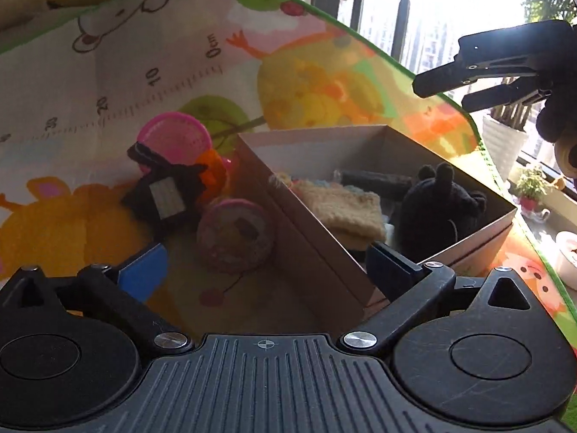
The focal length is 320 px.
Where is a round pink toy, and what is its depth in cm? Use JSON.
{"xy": [236, 240], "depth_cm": 22.3}
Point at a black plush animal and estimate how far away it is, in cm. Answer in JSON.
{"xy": [442, 204], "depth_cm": 21.7}
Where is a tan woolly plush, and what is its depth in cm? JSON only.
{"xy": [343, 208], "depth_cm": 25.4}
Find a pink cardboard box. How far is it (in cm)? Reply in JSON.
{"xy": [307, 234], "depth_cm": 19.7}
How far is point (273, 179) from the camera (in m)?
0.229
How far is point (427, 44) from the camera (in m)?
2.318
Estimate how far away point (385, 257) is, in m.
0.116
